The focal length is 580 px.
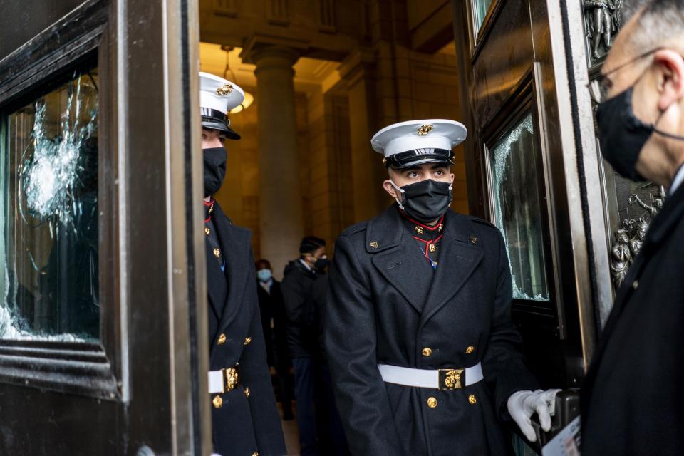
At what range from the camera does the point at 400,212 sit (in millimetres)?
2451

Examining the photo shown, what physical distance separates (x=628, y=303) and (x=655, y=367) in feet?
0.49

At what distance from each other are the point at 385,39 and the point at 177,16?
31.9ft

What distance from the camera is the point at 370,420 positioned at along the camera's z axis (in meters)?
2.05

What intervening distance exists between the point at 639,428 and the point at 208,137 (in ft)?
5.31

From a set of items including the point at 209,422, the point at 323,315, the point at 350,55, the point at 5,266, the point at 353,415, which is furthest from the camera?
the point at 350,55

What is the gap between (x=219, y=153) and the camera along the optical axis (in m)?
2.06

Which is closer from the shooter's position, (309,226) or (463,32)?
(463,32)

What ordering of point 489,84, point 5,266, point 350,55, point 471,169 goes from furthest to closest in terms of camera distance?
point 350,55 > point 471,169 > point 489,84 > point 5,266

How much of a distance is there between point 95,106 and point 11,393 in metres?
0.78

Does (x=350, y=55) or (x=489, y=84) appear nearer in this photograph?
(x=489, y=84)

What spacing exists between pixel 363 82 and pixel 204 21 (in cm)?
290

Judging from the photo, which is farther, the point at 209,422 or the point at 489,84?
the point at 489,84

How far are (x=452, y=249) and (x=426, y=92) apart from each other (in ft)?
28.9

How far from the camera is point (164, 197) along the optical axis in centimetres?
107

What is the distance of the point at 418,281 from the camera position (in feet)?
7.48

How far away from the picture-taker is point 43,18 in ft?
4.83

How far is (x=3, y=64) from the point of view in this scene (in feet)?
5.36

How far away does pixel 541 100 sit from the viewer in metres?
1.86

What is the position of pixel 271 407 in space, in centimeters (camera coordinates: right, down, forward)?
(-27, 69, 225)

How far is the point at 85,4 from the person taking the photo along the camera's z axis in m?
1.30

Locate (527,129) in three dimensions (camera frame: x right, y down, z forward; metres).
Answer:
(0.71, -0.38, 2.23)

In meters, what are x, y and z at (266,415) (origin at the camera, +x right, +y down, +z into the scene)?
(-0.29, 0.72, 2.22)
